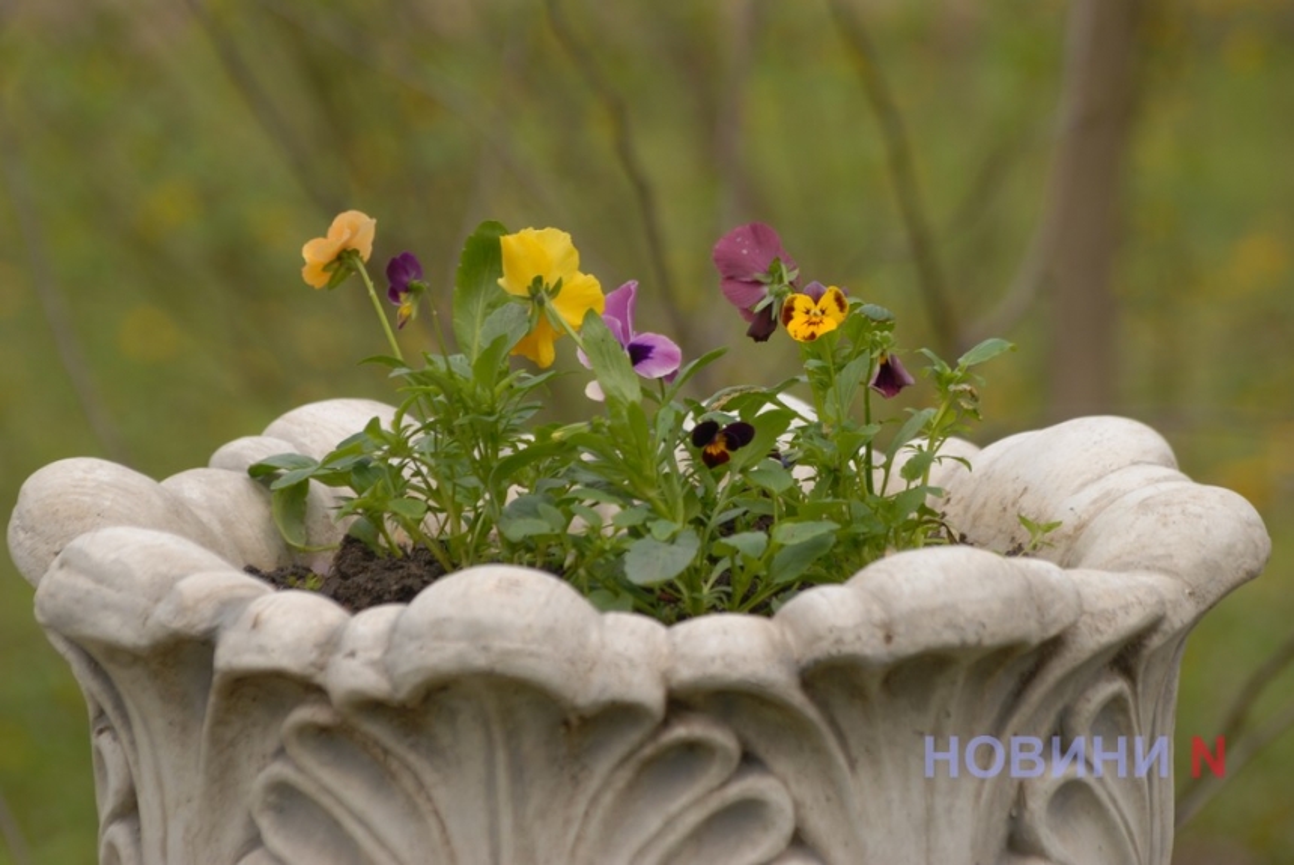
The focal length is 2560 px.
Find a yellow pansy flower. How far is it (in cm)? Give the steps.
Location: (548, 286)
Edge pixels: (536, 229), (551, 364)
Size in pixels = √((551 - 536)² + (364 - 229)²) = 136 px
Physical size ≈ 5.7 cm
Distance from the camera = focal length · physical size / size in pixels = 2560 · 5.7 / 136 = 107.3 cm
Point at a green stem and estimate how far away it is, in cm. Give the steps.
Location: (868, 441)
Edge pixels: (870, 497), (871, 358)
Size in pixels = √((871 - 870)² + (497 - 358)²) = 139 px
Physical size ≈ 5.9 cm
Distance from the camera = focal length · physical size / size in pixels = 2560 · 5.9 / 139 = 108.7 cm
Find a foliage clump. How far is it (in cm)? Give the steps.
Location: (647, 440)
Edge pixels: (256, 464), (942, 458)
Size in pixels = √((942 - 256)² + (464 - 458)²) = 686 px
Physical size ≈ 28.8 cm
Distance from the camera = focal length · physical size / size in pixels = 2560 · 28.8 / 686 = 107.5 cm
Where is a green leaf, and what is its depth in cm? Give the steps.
Location: (477, 288)
Edge pixels: (468, 358), (488, 223)
Size in pixels = √((488 - 468)² + (358 - 223)²) = 136 px
Physical size ≈ 5.9 cm
Distance from the camera = focal length · physical size / size in pixels = 2560 · 5.9 / 136 = 111.1 cm
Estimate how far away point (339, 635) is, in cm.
93.1
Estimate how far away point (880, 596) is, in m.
0.92
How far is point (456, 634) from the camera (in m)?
0.90
